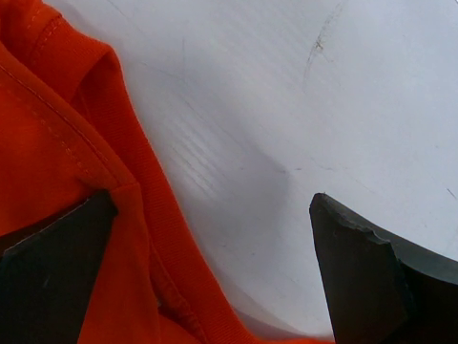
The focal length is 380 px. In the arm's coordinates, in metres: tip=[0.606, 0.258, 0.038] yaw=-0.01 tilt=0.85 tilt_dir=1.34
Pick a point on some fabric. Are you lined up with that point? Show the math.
Fabric: at (30, 126)
Spot straight below the gripper: (205, 197)
Gap right in the picture ≈ -0.063 m
Gap up in the picture ≈ 0.029 m
Picture right, in the arm's axes = (cos(yaw), sin(yaw)) = (cos(-0.01), sin(-0.01)) = (1.000, -0.010)
Picture up, in the arm's axes = (-sin(yaw), cos(yaw)) = (0.010, 1.000)
Move = gap right × picture right + gap up × picture up = -0.063 × (1.000, -0.010) + 0.029 × (0.010, 1.000) = (-0.063, 0.030) m
Target = tip + move = (0.606, 0.258) + (-0.063, 0.030) = (0.543, 0.288) m
Distance to move = √((-0.063)² + 0.030²) = 0.070 m
Lined up (within 0.02 m)? 0.070 ≥ 0.02, so no
